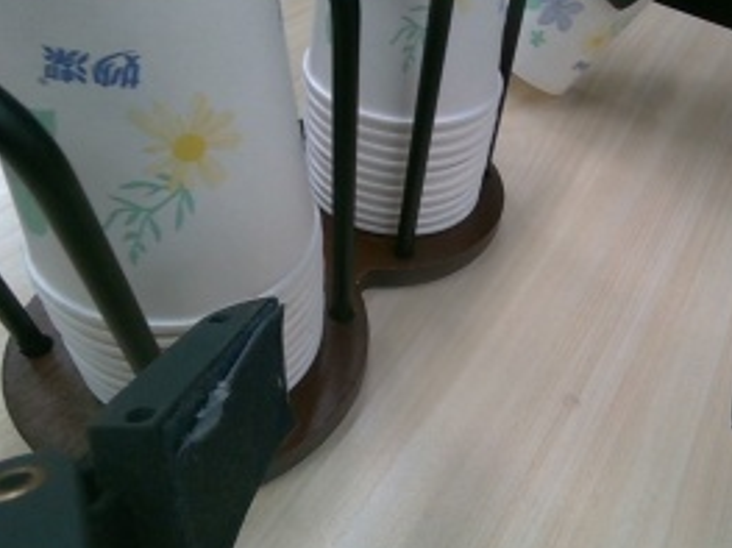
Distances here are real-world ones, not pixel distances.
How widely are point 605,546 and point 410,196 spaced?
0.125 meters

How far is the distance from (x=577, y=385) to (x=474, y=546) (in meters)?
0.070

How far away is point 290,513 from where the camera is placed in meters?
0.170

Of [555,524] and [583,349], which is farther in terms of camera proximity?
[583,349]

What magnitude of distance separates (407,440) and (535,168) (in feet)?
0.541

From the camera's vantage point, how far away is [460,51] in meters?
0.185

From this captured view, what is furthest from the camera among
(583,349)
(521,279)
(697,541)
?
(521,279)

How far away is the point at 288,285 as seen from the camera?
6.11 inches

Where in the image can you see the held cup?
(566, 20)

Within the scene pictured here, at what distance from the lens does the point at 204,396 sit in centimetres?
7.4

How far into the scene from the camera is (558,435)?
19.0 cm

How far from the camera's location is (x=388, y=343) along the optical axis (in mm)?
213

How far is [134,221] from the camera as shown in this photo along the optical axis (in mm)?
125

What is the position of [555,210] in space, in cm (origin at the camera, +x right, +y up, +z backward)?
(8.8, 3.0, -27.2)

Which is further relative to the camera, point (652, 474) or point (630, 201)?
point (630, 201)

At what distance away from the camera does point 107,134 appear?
0.113 m

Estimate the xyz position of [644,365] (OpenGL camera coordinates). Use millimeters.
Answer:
(103, -34, -211)

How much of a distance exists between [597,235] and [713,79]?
0.213 m
